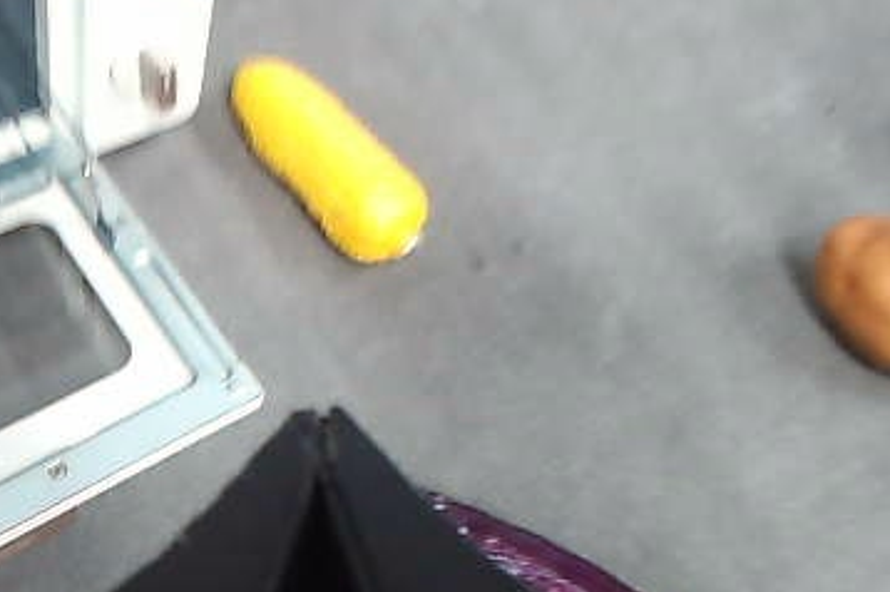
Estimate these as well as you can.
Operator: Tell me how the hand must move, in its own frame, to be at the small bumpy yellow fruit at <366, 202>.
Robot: Right by 2.3 cm, down by 11.0 cm and forward by 40.1 cm.
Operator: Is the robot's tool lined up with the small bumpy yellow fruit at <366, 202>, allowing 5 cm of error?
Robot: No.
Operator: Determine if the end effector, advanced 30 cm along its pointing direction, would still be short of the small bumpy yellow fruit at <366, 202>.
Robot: Yes.
